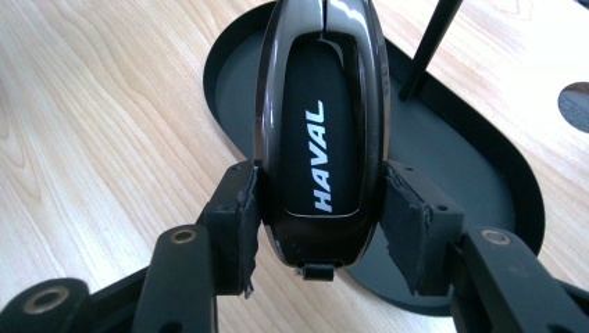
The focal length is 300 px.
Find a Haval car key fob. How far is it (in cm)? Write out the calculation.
Position in the image: (321, 99)
Opposite edges: (256, 136), (386, 141)
Size in the image = sqrt((386 - 256)^2 + (141 - 136)^2) = 130 px
Physical size: about 3.9 cm
Distance from the camera = focal length * physical size / size in the image = 300 * 3.9 / 130 = 9.0 cm
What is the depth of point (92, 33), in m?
0.318
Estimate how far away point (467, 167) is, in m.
0.243
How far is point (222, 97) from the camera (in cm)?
28.1
